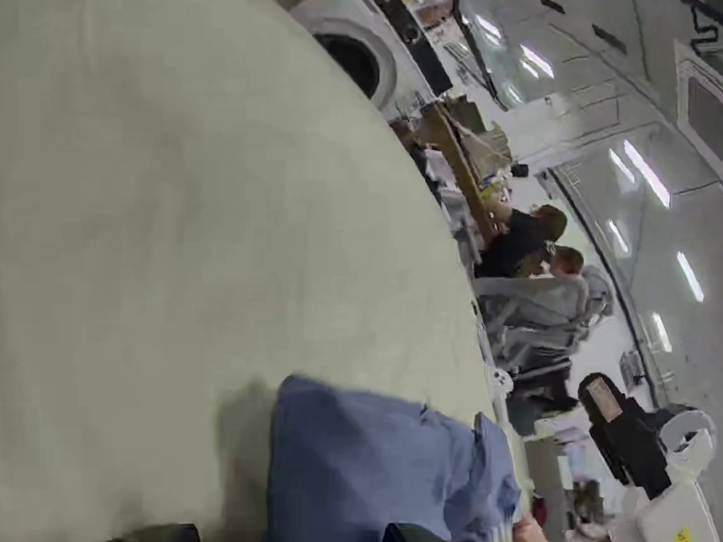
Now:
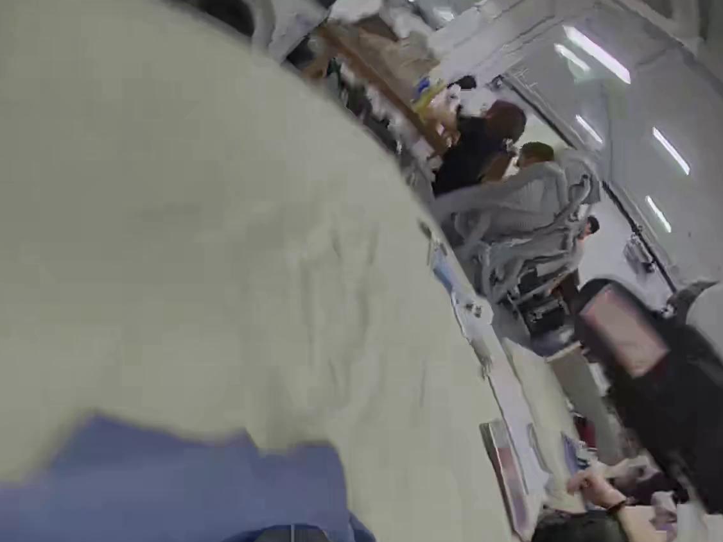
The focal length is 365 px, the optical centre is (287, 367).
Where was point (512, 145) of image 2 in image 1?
[550, 246]
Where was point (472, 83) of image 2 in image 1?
[525, 172]
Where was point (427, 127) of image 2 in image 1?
[484, 211]
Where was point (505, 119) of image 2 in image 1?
[550, 222]
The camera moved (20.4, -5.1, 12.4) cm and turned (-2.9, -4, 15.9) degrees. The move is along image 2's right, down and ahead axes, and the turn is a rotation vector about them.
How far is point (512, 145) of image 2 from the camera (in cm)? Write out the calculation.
In image 1: (550, 246)
Lens distortion: too large to triangulate
Depth by eye ≈ 112.6 cm
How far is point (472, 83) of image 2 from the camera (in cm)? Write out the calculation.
In image 1: (525, 172)
Lens distortion: too large to triangulate
Depth by eye ≈ 285.2 cm
